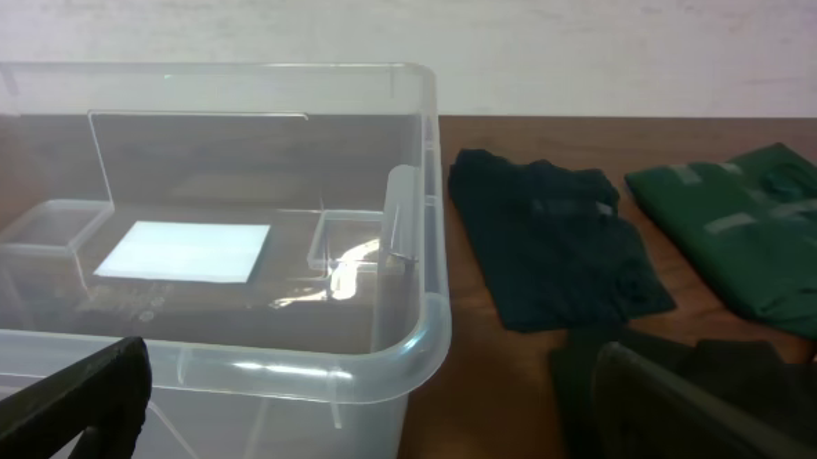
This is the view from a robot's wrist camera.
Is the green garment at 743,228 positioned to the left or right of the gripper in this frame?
Right
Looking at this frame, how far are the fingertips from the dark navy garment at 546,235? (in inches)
About 11.0 inches
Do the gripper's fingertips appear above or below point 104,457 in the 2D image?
Above
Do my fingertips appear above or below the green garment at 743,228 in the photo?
Below
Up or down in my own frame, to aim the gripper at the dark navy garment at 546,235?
Down
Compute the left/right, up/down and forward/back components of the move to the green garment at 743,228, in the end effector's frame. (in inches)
Right 10.7 inches, down 2.9 inches, forward 8.7 inches
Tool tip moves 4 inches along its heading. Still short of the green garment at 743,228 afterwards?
Yes
